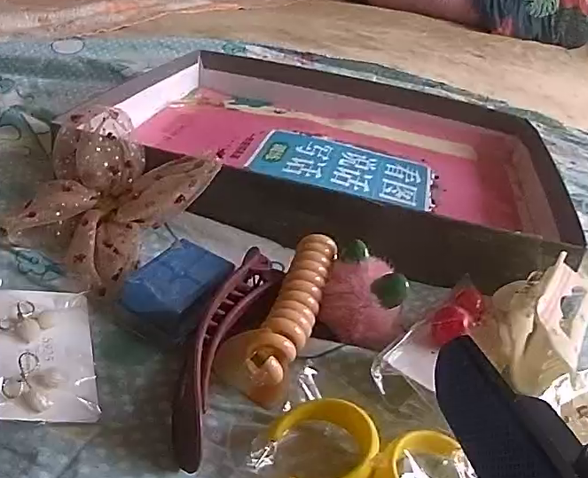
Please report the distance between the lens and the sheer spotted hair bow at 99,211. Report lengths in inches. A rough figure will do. It's 10 inches away.
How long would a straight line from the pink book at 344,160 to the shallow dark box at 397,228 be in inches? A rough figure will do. I get 5 inches.
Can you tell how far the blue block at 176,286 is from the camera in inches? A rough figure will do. Looks like 8 inches.
